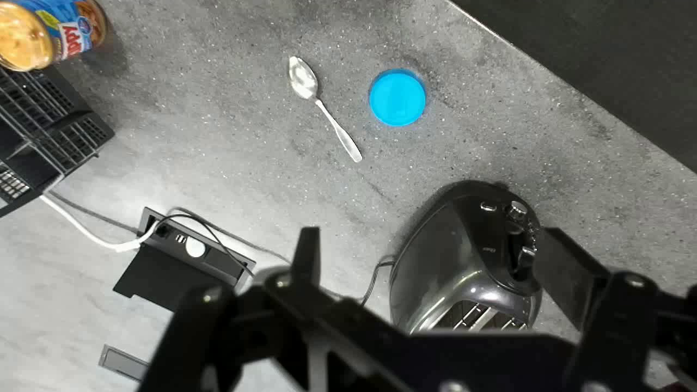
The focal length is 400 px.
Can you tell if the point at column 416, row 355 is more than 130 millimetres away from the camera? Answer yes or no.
No.

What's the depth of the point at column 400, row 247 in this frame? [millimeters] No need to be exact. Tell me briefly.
Roughly 683 millimetres.

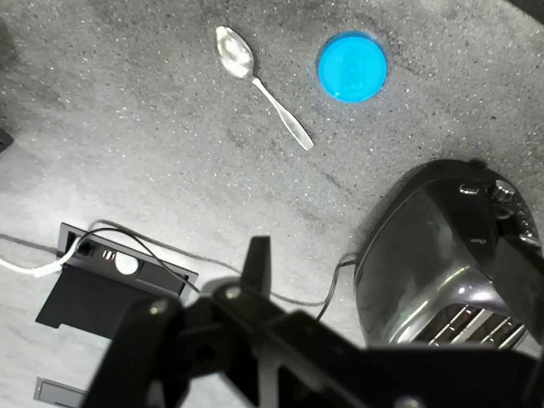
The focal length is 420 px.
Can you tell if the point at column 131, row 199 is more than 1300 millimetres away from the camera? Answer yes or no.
No.

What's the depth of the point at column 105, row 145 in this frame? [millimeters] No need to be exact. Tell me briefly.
Roughly 567 millimetres.

